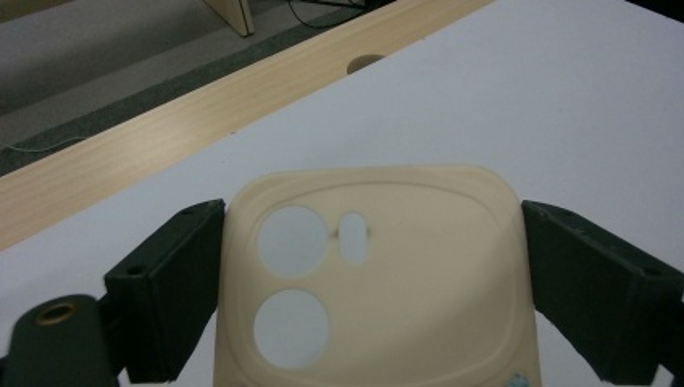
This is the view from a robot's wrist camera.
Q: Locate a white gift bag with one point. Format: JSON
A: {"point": null}
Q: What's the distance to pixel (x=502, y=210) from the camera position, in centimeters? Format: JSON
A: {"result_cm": 9.0}
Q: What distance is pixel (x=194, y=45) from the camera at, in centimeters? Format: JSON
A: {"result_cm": 150.0}
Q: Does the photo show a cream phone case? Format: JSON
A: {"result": true}
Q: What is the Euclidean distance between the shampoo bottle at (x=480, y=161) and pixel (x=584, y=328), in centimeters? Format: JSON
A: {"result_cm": null}
